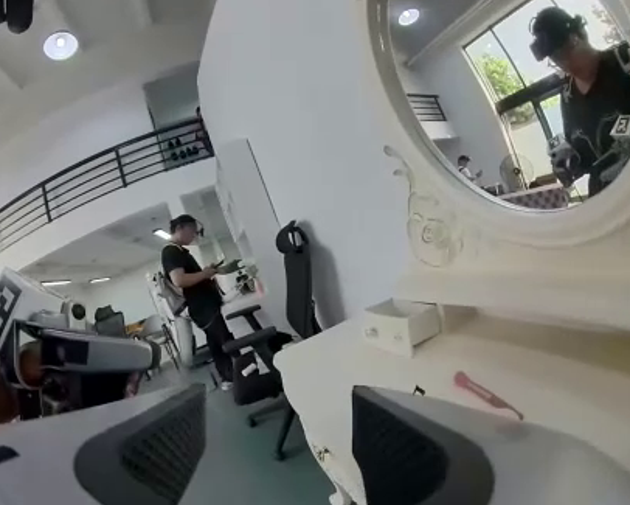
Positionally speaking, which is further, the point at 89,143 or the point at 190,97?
the point at 190,97

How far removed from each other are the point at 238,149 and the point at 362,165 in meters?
1.26

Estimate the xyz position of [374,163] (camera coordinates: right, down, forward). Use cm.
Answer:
(17.9, -26.0, 68.2)

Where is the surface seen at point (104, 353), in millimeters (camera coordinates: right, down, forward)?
(-159, 75, 125)

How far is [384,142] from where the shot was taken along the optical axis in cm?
55.7

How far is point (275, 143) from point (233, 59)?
2.515 feet

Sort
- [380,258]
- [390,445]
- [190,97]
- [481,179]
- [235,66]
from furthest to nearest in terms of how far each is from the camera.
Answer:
[190,97] > [235,66] > [380,258] > [481,179] > [390,445]

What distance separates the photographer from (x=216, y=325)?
1.64m

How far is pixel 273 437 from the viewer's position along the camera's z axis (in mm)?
1155

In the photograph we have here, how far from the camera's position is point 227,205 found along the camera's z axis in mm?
1967

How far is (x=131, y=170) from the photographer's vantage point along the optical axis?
9.445 ft

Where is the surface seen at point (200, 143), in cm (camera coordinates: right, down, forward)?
(-176.7, -179.6, 334.1)

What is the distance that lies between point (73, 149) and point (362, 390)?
15.598 feet

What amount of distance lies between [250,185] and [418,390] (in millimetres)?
1635

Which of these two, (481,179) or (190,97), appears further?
(190,97)

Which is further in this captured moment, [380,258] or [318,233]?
[318,233]

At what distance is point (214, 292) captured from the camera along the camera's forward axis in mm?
1798

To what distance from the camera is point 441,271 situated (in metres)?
0.54

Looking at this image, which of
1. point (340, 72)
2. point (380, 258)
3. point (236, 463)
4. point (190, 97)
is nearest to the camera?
point (340, 72)

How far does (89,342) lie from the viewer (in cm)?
12.1

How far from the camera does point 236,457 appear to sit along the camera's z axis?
3.363ft

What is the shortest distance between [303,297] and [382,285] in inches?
16.44

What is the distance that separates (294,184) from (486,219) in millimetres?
986
